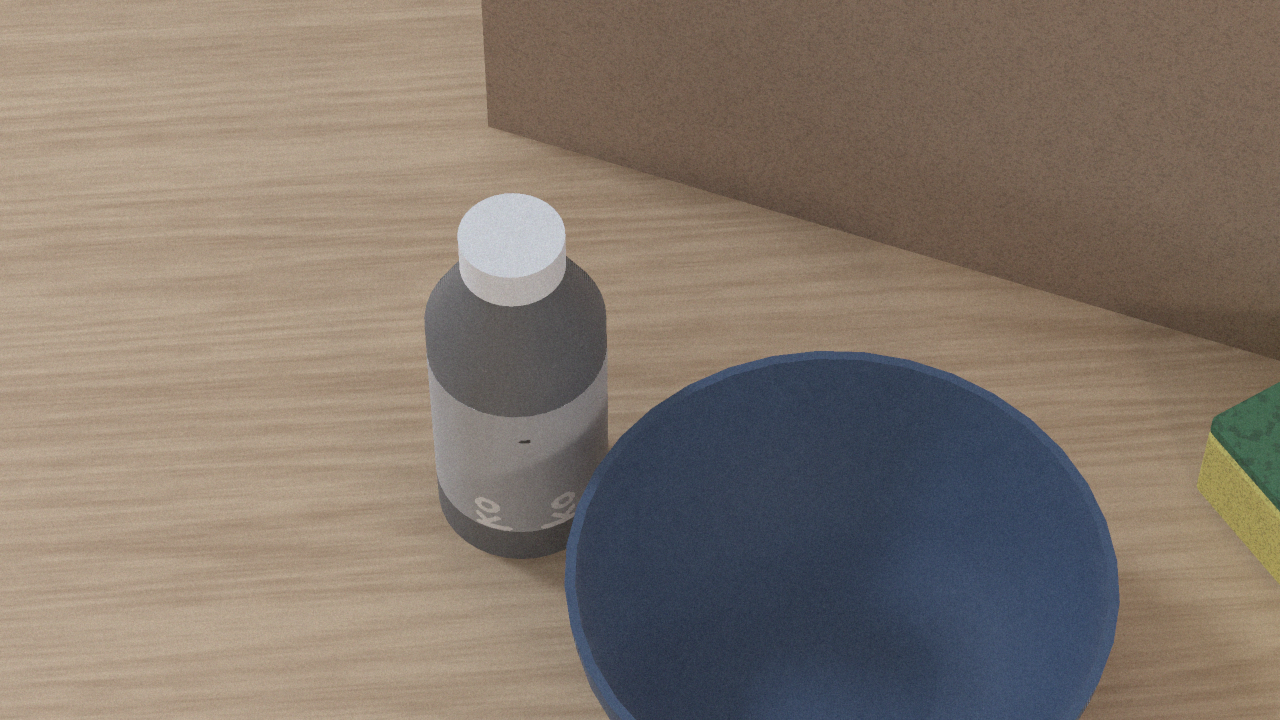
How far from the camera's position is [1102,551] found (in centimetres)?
93.9

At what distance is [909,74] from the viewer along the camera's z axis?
101.2 centimetres

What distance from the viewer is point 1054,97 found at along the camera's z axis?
99.6 cm

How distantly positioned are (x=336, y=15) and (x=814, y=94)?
193 mm

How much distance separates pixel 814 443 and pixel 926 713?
0.289ft

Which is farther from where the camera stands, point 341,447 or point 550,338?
point 341,447

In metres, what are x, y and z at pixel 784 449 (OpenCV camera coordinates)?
(0.043, 0.027, 0.996)

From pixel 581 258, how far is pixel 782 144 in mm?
76

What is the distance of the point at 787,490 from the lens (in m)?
1.000

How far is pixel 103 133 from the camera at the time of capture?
1107 millimetres

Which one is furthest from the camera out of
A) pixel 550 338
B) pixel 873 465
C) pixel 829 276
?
pixel 829 276

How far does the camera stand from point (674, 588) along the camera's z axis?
3.232 ft

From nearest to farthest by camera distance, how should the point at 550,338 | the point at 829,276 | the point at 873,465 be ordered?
1. the point at 550,338
2. the point at 873,465
3. the point at 829,276

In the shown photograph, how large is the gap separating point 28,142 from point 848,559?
1.034ft

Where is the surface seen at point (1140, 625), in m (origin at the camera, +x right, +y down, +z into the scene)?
(0.150, 0.079, 0.994)

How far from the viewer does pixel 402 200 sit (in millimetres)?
1091

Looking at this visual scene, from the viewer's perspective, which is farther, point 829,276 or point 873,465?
point 829,276

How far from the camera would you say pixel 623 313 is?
1.063 meters

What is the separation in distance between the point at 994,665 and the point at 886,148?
0.172 metres

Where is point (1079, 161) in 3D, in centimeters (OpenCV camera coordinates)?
(13.4, -6.1, 101.4)

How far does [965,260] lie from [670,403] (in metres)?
0.148

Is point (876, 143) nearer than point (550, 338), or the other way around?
point (550, 338)

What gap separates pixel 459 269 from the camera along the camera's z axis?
0.938 meters
